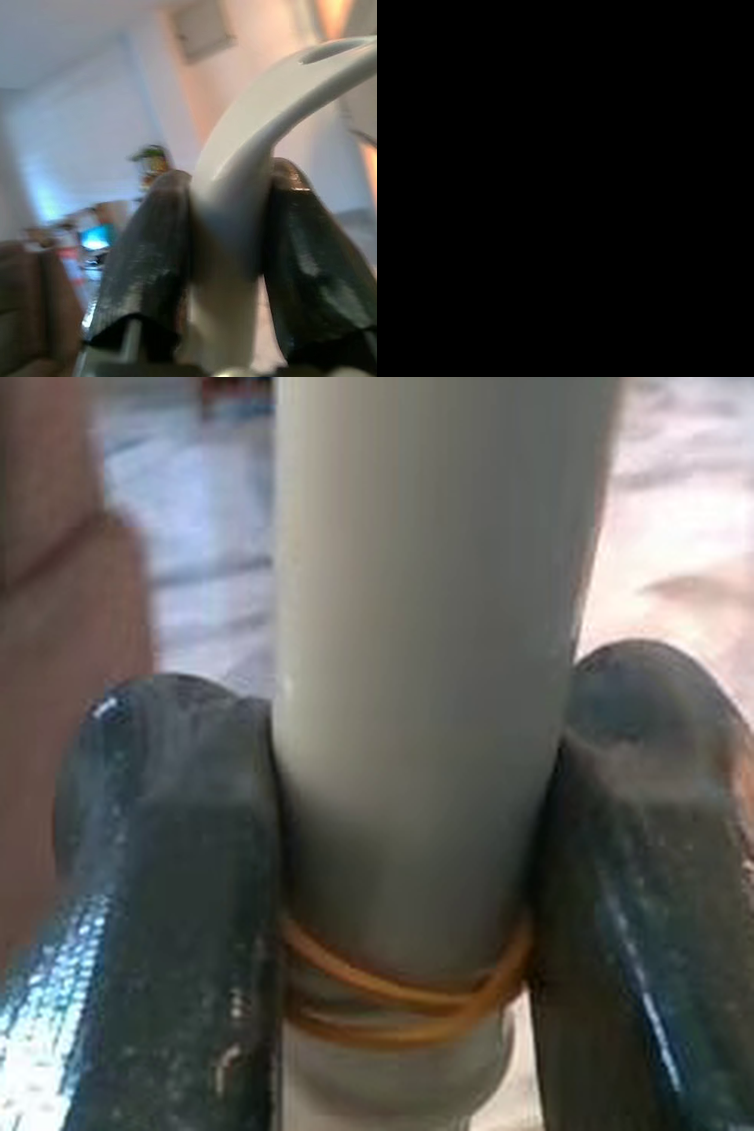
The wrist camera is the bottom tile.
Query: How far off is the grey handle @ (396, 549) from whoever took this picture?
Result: 7.1 cm.
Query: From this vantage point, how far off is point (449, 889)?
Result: 8.6 cm.
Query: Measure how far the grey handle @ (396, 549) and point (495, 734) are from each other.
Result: 1.5 cm.
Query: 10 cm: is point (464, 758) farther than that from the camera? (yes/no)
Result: No.
